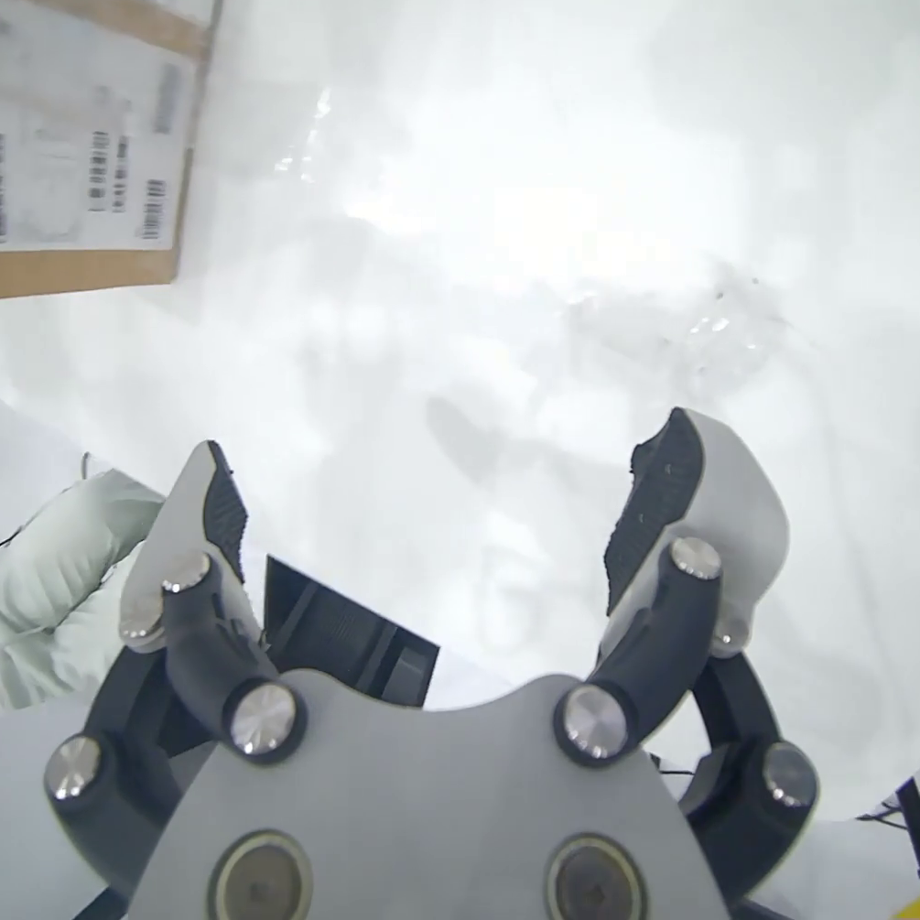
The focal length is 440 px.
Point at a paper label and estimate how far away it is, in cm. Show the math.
Position in the image: (81, 113)
Edge pixels: (76, 248), (87, 22)
Apparent span = sqrt((87 - 76)^2 + (248 - 22)^2) = 226 px
True span ≈ 9.5 cm
Distance from the camera = focal length * true span / apparent span = 440 * 9.5 / 226 = 18.5 cm
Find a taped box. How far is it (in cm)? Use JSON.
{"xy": [39, 85], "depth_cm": 15.3}
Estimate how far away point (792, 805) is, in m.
0.05
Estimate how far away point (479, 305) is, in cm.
19.5
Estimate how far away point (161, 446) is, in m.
0.33
